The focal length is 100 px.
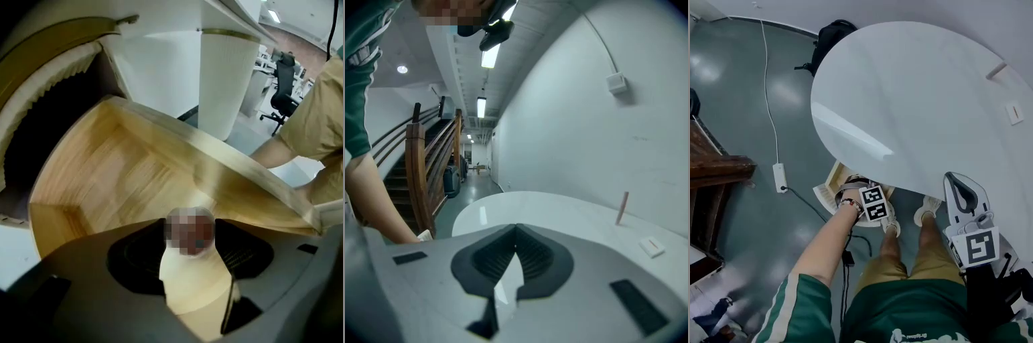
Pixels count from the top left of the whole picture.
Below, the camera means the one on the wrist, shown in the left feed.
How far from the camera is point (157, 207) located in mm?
147

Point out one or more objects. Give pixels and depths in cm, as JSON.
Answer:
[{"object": "drawer", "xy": [124, 173], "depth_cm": 16.9}]

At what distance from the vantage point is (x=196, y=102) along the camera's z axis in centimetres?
79.2

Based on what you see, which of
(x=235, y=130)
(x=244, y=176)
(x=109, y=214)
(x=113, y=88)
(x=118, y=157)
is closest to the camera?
(x=244, y=176)

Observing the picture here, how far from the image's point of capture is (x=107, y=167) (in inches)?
6.82

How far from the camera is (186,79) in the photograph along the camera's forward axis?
0.573m

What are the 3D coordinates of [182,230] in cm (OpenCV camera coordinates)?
(0.9, 5.6, 8.8)

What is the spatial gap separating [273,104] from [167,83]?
4.785 ft

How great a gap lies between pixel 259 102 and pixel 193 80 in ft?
3.717

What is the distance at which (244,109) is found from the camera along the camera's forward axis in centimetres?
110.1

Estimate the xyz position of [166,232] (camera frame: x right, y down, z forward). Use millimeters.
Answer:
(-7, 60, 92)

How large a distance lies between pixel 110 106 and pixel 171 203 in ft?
0.533

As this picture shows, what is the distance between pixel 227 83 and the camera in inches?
13.37

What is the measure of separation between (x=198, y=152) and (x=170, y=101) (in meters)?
0.771

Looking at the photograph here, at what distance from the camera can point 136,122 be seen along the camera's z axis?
10.1 centimetres

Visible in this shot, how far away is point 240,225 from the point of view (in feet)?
0.209

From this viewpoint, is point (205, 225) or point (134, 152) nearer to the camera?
point (205, 225)

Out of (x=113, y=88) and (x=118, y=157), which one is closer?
(x=113, y=88)
